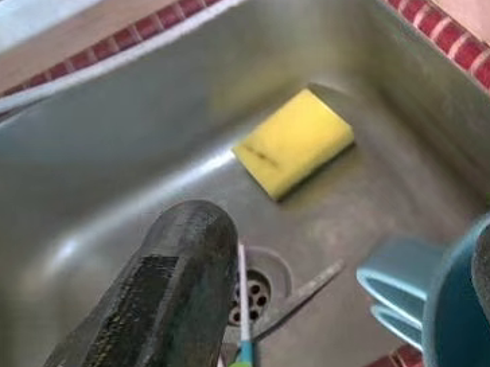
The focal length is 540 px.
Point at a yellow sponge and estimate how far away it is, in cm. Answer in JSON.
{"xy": [303, 135], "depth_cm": 49.2}
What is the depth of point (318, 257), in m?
0.45
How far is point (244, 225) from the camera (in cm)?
48.8
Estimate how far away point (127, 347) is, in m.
0.06
